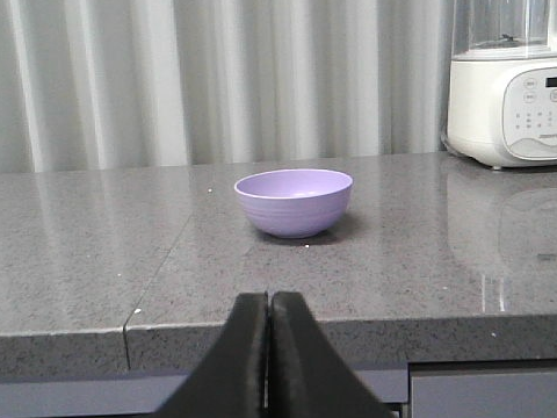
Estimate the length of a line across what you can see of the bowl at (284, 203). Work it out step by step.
Actual size ~ 11.3 cm
Edge pixels: (240, 203), (347, 203)
Size in pixels = 347 - 240 = 107 px
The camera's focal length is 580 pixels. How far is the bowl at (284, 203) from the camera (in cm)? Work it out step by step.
Distance from the camera = focal length * actual size / size in pixels = 580 * 11.3 / 107 = 61.3 cm
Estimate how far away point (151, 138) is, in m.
1.094
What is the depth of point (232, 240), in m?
0.634
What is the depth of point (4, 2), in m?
1.031
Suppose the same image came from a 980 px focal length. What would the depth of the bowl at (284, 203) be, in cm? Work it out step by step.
Distance from the camera = focal length * actual size / size in pixels = 980 * 11.3 / 107 = 103.5 cm
